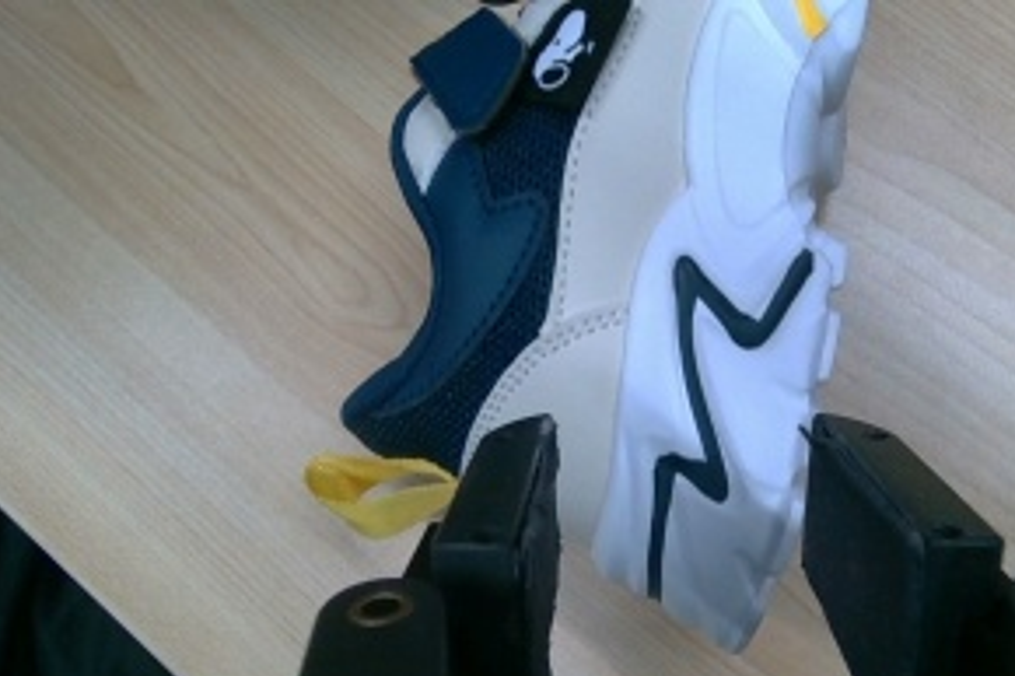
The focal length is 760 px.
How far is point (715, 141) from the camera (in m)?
0.136
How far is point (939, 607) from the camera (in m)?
0.071
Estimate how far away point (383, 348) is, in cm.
21.9
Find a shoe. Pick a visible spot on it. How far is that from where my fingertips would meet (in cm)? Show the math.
Where the fingertips would meet: pixel (682, 464), depth ≈ 11.2 cm
Shoe: pixel (621, 131), depth ≈ 13.8 cm
Ahead = object depth - fingertip depth = 13.8 - 11.2 = 2.6 cm
Right of the fingertips ≈ -0.9 cm
Down from the fingertips ≈ -5.9 cm
Total distance = √(ahead² + right² + down²) = √(2.6² + (-0.9)² + (-5.9)²) = 6.5 cm
